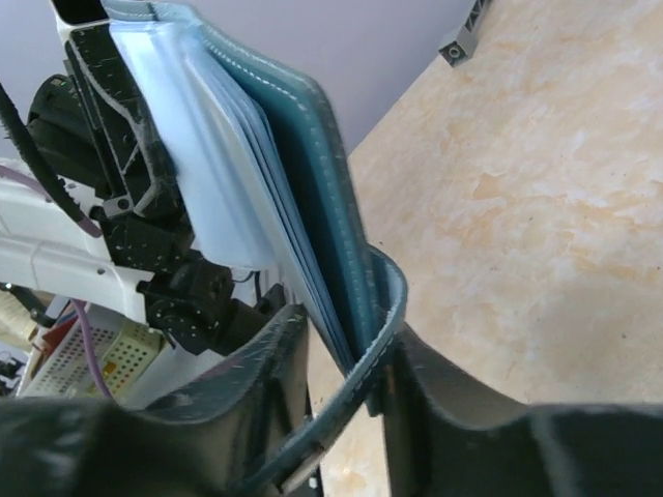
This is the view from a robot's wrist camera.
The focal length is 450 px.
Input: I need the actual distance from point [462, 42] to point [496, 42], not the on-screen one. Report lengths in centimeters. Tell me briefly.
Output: 4.4 centimeters
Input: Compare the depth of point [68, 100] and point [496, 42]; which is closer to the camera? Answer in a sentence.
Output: Point [68, 100] sits closer.
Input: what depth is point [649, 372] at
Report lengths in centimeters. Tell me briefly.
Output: Estimated at 20.4 centimeters.
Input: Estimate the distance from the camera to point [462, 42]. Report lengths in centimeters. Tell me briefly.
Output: Close to 54.2 centimeters.
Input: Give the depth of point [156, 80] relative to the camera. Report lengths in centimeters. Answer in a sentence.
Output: I'd estimate 14.6 centimeters.
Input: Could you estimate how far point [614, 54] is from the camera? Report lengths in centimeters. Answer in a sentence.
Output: The camera is 34.4 centimeters from point [614, 54].
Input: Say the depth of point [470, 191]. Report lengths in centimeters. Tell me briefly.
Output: About 39.5 centimeters.
